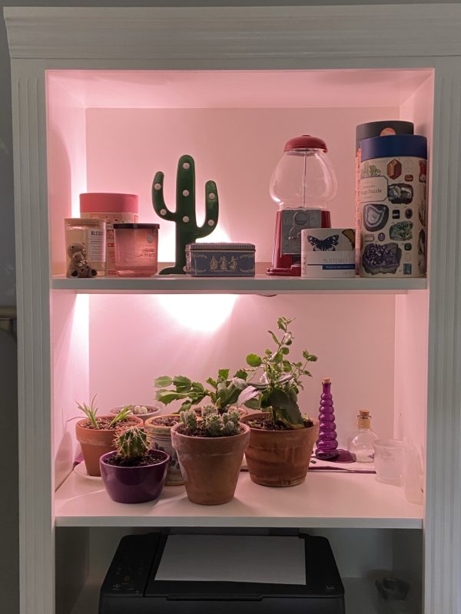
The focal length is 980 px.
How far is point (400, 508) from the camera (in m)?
1.696
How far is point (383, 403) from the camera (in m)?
1.993
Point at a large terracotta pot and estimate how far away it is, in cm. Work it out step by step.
Position in the image: (210, 464)
Edges: (207, 437), (214, 504)
Apparent size = √((214 - 207)² + (504 - 437)²) = 67 px
Actual size ≈ 11.7 cm
Distance = focal length × actual size / apparent size = 980 × 11.7 / 67 = 171.1 cm
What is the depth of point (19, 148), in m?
1.634
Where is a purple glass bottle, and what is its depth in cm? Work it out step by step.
Position in the image: (329, 430)
Edges: (323, 377), (334, 461)
Apparent size = √((334 - 323)² + (461 - 377)²) = 85 px
Actual size ≈ 16.7 cm
Distance = focal length × actual size / apparent size = 980 × 16.7 / 85 = 192.5 cm
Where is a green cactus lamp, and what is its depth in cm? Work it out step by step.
Position in the image: (184, 210)
Edges: (184, 155), (184, 272)
Apparent size = 272 - 155 = 117 px
Actual size ≈ 21.5 cm
Distance = focal length × actual size / apparent size = 980 × 21.5 / 117 = 180.1 cm
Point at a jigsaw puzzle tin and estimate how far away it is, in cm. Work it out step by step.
Position in the image: (393, 206)
Edges: (392, 275), (395, 136)
Apparent size = √((395 - 392)² + (275 - 136)²) = 139 px
Actual size ≈ 23.6 cm
Distance = focal length × actual size / apparent size = 980 × 23.6 / 139 = 166.4 cm
